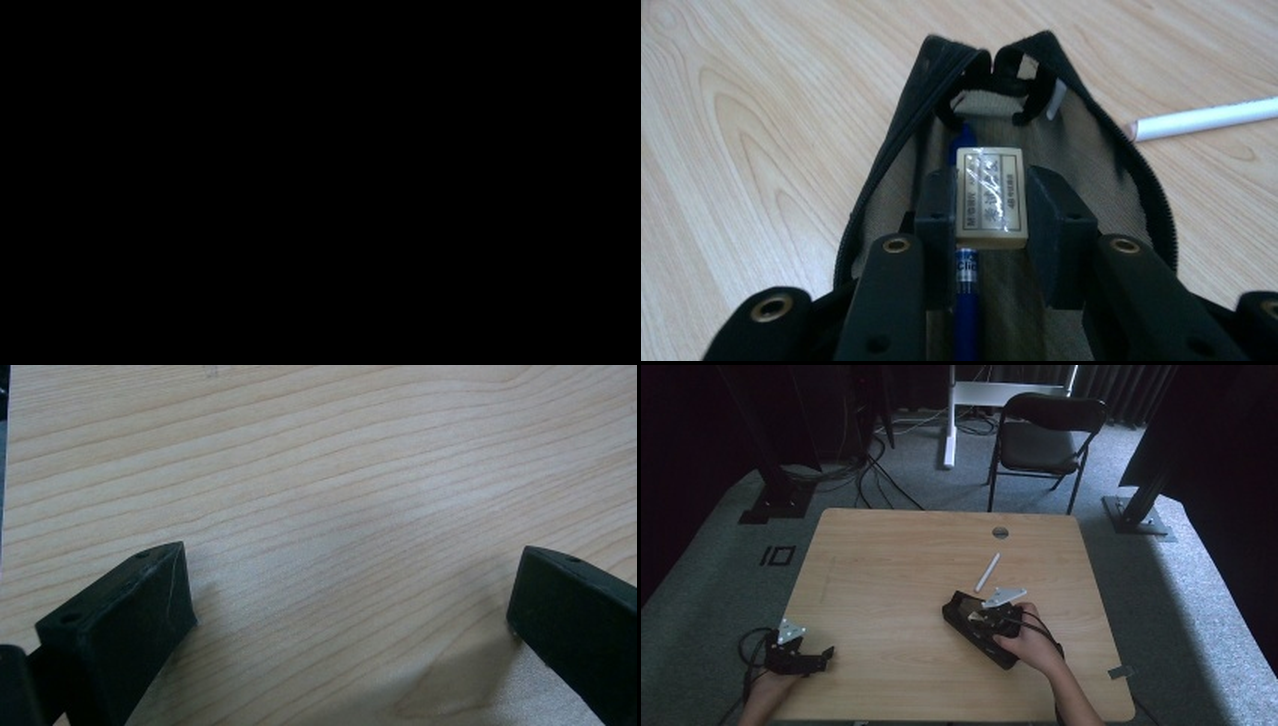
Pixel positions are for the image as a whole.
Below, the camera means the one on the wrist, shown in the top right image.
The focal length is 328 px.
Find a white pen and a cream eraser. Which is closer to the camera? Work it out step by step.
White pen: at (1205, 118), depth ≈ 18.8 cm
Cream eraser: at (990, 187), depth ≈ 9.6 cm
Compare the depths: 9.6 < 18.8
Closer to the camera: cream eraser
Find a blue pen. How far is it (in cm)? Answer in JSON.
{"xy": [964, 277], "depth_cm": 15.0}
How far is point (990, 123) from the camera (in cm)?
19.9
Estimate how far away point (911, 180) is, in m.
0.182
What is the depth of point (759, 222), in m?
0.175
